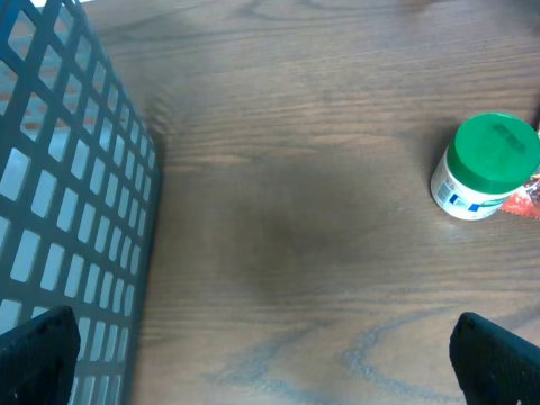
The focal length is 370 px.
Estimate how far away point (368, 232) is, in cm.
36.3
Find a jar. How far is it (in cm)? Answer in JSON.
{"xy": [489, 162], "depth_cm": 28.6}
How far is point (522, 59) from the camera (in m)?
0.421
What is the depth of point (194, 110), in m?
0.456
